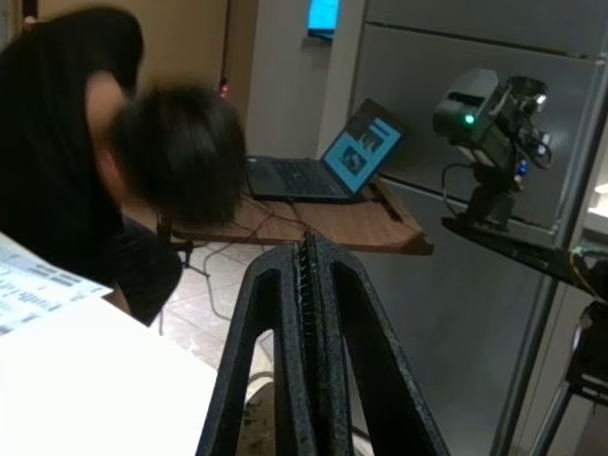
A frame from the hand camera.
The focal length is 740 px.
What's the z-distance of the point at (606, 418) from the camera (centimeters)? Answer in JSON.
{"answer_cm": 158.3}
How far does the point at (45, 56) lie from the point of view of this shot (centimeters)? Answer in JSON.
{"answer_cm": 125.3}
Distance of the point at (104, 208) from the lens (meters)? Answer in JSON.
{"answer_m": 1.257}
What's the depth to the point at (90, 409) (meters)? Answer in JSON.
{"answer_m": 0.720}
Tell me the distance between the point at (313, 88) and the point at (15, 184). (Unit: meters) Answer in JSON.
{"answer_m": 2.877}
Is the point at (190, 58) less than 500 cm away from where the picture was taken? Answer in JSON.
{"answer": true}
